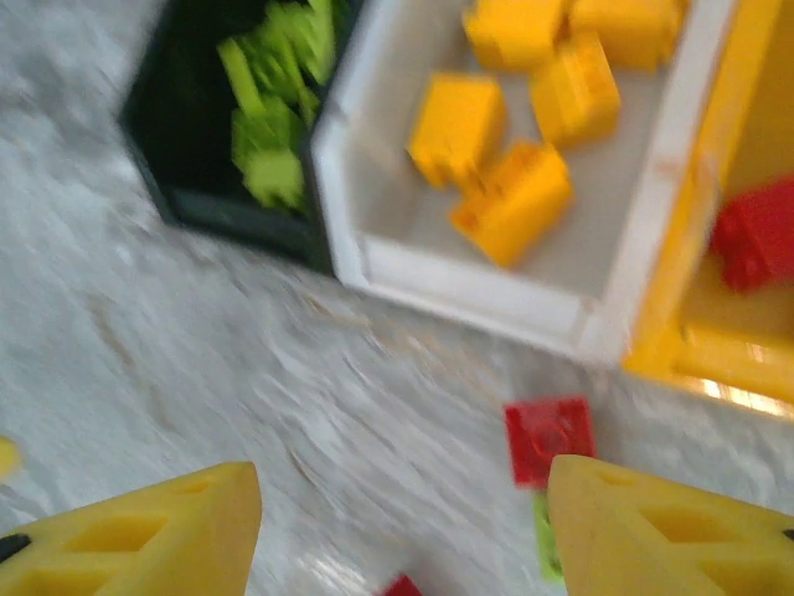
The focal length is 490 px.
Question: Pulling the white plastic bin at (568, 303) toward the side edge of the photo it's farthest from: left or right?
Answer: left

Question: Going by the picture, should the red lego at (547, 428) be shifted left or right to make it more off-centre?
Answer: right

